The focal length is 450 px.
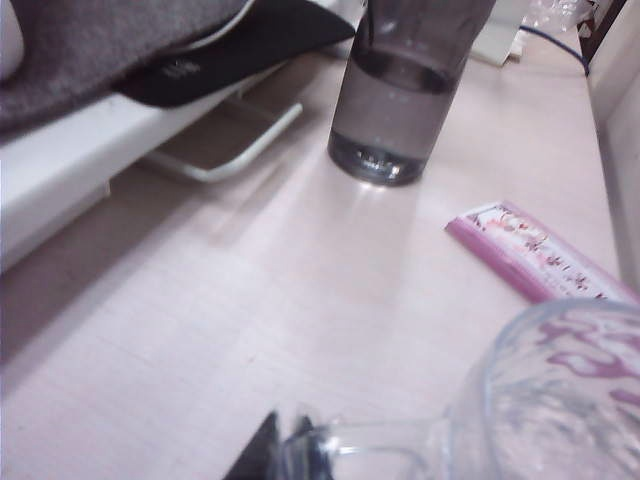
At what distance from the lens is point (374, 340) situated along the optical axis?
0.209m

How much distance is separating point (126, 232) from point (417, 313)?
150mm

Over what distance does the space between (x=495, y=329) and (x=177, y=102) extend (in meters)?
0.189

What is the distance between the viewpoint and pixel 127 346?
0.182 m

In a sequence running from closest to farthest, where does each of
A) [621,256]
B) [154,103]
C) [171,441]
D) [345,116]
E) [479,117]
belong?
[171,441] < [154,103] < [345,116] < [621,256] < [479,117]

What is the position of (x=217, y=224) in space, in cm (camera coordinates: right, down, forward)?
(-5.9, -0.9, 24.3)

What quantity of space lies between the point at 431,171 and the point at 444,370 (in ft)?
0.552

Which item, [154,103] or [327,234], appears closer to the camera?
[154,103]

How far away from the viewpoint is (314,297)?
0.723ft

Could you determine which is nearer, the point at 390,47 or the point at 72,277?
the point at 72,277

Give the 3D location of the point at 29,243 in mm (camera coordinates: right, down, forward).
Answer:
(-123, 1, 188)

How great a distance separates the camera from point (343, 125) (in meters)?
0.296

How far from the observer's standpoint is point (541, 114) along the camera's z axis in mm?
452

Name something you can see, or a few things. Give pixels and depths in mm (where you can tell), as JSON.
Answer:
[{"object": "smoky-grey bottle", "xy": [400, 90], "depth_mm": 263}, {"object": "pink packet", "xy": [530, 251], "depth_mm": 266}, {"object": "clear dimpled plastic mug", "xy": [565, 395]}]

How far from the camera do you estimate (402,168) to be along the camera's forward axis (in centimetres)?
29.8

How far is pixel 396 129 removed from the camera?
10.94 inches

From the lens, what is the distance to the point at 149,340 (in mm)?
186

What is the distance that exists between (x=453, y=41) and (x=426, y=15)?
0.85 inches
